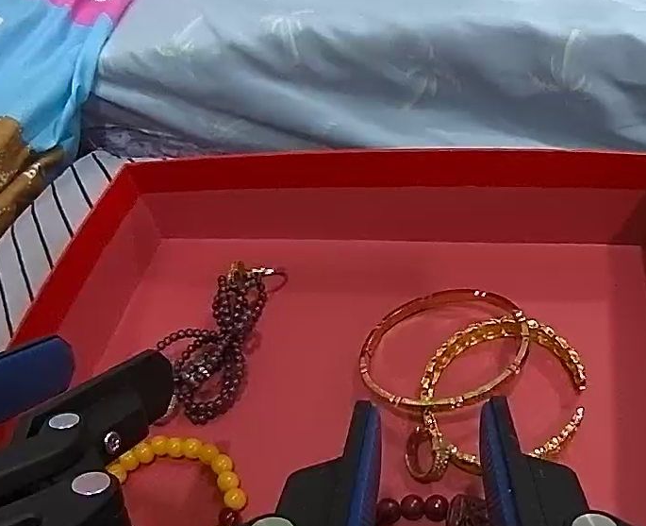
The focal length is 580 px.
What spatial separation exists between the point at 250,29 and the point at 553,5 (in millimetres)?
195

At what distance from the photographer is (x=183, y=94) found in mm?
411

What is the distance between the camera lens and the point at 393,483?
180 mm

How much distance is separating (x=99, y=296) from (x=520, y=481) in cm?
21.4

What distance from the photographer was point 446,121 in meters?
0.351

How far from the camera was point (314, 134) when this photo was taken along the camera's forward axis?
1.281 feet

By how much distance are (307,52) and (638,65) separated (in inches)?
7.88

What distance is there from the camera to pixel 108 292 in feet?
0.841

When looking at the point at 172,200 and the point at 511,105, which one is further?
the point at 511,105

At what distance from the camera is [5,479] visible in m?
0.084

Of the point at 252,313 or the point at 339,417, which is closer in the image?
the point at 339,417

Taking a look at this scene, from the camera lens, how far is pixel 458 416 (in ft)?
0.620

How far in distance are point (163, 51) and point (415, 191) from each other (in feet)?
0.853

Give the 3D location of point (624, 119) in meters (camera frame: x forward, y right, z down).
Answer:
(0.300, 0.172, -0.085)

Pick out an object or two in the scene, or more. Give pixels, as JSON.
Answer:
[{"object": "gold bangles", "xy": [473, 369]}, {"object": "small gold ring", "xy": [423, 454]}]

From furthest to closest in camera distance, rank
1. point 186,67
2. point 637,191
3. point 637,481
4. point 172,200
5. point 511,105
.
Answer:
point 186,67, point 511,105, point 172,200, point 637,191, point 637,481

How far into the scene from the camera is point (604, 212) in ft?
0.683

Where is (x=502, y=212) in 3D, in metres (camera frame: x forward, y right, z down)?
(0.223, 0.070, -0.020)
